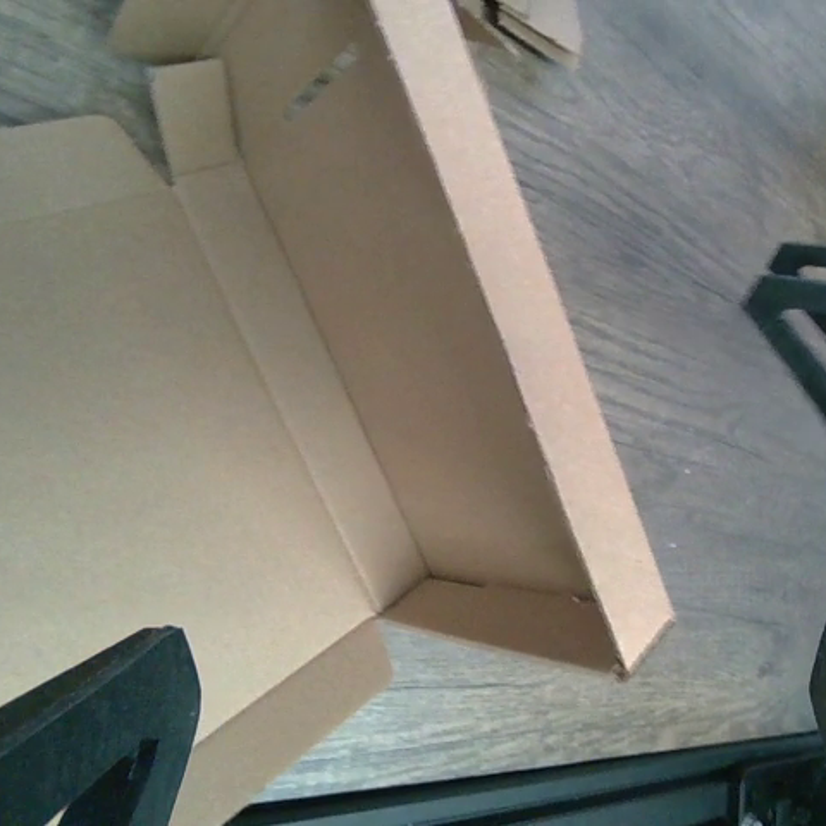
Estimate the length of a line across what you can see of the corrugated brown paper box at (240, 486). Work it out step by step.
Actual size ~ 25.0 cm
Opposite edges: (109, 121), (328, 728)
Size in pixels = sqrt((328 - 109)**2 + (728 - 121)**2) = 645 px
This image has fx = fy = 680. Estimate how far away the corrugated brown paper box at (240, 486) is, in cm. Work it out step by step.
Depth = focal length * actual size / size in pixels = 680 * 25.0 / 645 = 26.4 cm
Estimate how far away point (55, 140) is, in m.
0.233
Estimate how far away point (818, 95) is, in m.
0.598
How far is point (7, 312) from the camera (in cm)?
22.1
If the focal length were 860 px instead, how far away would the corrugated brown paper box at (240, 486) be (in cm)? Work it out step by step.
Depth = focal length * actual size / size in pixels = 860 * 25.0 / 645 = 33.3 cm
